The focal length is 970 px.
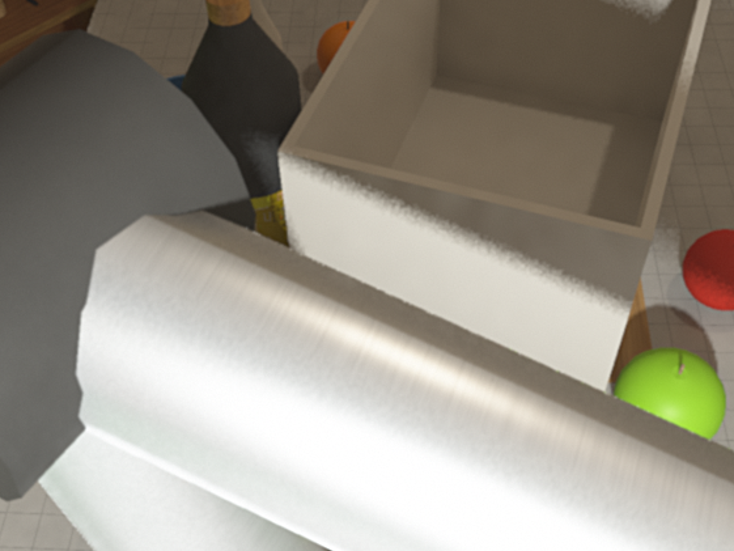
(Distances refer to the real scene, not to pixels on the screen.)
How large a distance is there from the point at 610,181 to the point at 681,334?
0.185 meters

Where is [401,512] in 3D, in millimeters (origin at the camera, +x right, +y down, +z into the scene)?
(10, 68, 280)

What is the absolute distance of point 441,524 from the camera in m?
0.279

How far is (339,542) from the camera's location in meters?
0.294

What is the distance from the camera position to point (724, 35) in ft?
3.630

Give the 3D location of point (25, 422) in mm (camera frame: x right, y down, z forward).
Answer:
(-98, 42, 274)

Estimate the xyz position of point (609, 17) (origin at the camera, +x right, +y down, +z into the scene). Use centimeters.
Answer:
(23.3, -24.8, 94.4)

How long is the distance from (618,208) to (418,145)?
209 millimetres

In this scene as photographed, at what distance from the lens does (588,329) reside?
2.338ft

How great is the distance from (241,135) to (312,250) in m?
0.114

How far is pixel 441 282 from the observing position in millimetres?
731

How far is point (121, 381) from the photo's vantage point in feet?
0.930

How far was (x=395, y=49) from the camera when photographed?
882mm

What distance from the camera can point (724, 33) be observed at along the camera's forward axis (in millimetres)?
1110

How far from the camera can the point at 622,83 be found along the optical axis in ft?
3.266
